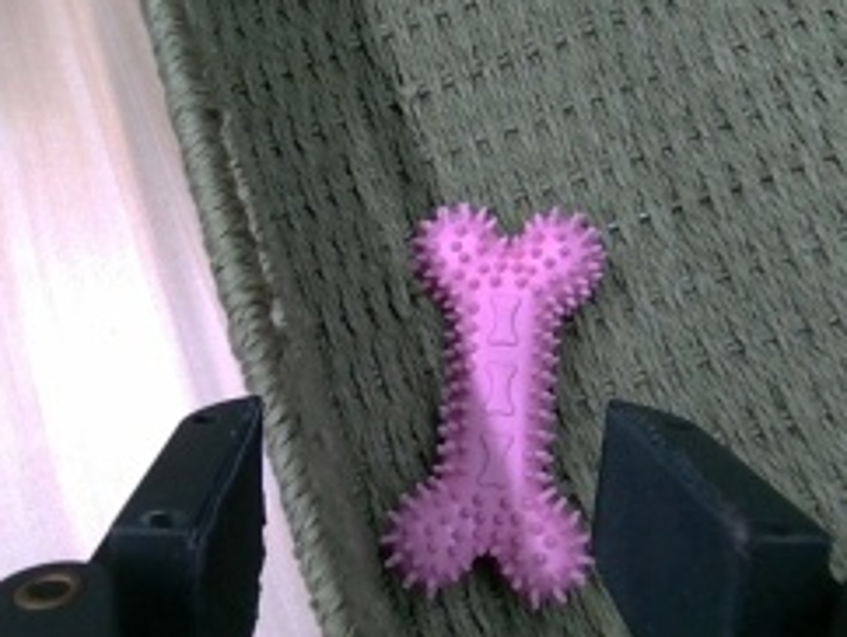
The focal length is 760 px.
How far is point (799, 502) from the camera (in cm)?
22.4
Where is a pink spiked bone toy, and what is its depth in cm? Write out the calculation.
Pixel: (509, 285)
Edge pixels: (485, 555), (523, 232)
Span in pixels = sqrt((523 - 485)**2 + (555 - 232)**2) = 325 px
Actual span ~ 9.4 cm
Distance = focal length * actual span / span in pixels = 760 * 9.4 / 325 = 22.0 cm
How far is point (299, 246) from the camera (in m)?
0.267
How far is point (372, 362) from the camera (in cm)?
25.4
